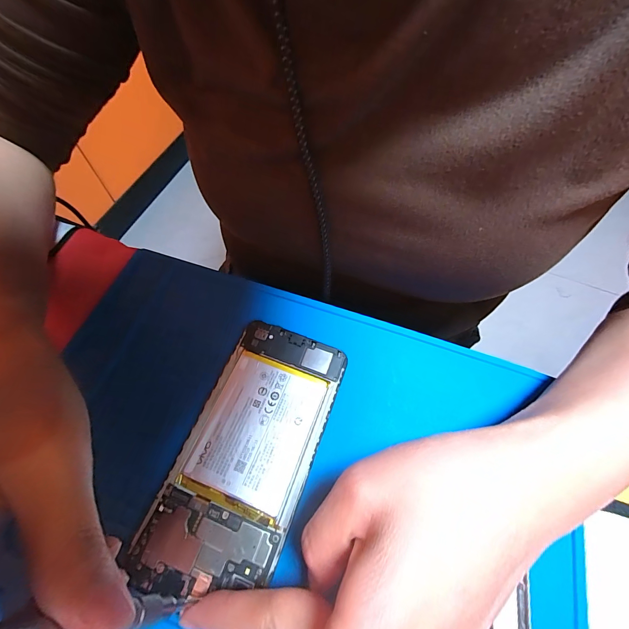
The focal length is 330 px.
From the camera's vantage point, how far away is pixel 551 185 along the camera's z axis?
0.146 meters

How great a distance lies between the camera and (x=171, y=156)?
1.270 meters

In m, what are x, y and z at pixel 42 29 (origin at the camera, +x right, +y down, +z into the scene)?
(-0.149, -0.155, 0.181)

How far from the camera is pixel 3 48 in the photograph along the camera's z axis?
188mm

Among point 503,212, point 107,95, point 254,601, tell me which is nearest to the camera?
point 254,601

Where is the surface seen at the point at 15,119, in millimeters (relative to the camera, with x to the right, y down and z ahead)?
(-193, -126, 214)

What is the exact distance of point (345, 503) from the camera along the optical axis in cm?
12.6

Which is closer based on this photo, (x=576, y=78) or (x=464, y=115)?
(x=576, y=78)

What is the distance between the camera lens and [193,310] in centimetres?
23.1

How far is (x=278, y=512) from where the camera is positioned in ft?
0.567

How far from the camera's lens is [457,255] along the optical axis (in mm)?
178

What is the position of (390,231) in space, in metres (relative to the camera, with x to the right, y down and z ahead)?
(0.041, -0.046, 0.182)

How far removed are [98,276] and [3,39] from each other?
0.139m

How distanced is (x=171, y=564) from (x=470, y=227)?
22.1 centimetres

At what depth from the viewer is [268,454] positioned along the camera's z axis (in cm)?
18.5

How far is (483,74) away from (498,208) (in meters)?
0.056

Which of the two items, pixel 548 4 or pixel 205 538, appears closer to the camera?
pixel 548 4

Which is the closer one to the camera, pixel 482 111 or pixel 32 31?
pixel 482 111

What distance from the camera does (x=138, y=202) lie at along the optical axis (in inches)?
46.84

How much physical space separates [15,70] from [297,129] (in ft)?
0.597

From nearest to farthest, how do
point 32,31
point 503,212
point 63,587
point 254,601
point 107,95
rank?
point 63,587 → point 254,601 → point 503,212 → point 32,31 → point 107,95

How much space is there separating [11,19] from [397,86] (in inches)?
8.22

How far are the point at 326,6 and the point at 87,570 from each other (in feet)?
0.689
